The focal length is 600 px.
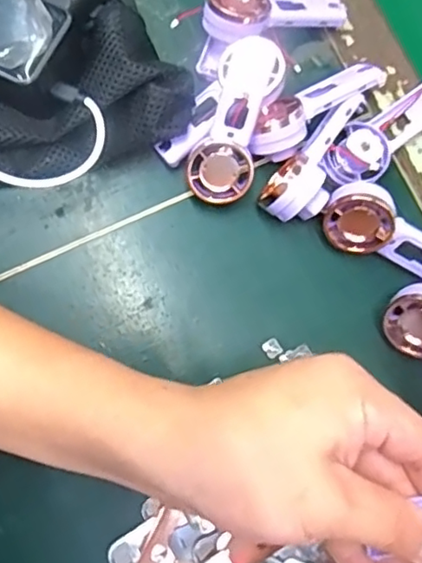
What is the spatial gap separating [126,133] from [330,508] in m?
0.230

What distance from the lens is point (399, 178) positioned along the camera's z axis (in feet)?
1.316

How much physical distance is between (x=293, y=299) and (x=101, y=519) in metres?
0.177

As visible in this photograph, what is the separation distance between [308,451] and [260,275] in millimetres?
152

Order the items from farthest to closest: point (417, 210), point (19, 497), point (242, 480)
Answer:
point (417, 210), point (19, 497), point (242, 480)

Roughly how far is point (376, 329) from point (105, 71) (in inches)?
9.04

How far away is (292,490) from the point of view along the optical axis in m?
0.251

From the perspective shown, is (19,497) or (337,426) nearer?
(337,426)

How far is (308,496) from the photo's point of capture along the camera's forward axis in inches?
9.91

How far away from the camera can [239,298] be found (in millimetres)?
386

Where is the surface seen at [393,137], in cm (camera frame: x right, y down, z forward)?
(11.6, -9.4, 40.1)

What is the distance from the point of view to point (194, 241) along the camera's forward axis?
384 mm

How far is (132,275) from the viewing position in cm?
37.4

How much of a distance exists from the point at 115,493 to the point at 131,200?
0.179 meters

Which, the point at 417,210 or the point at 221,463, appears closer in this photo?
the point at 221,463

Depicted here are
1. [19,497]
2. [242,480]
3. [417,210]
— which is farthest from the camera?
[417,210]

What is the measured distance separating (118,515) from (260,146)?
0.235 m

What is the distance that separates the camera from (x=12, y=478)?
35.1 cm

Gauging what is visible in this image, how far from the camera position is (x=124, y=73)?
1.120 feet

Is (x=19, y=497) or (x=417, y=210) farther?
(x=417, y=210)

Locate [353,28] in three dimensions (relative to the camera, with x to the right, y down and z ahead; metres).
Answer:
(0.095, -0.173, 0.412)

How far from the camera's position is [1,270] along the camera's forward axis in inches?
14.30

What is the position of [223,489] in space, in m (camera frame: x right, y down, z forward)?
(0.004, 0.084, 0.250)
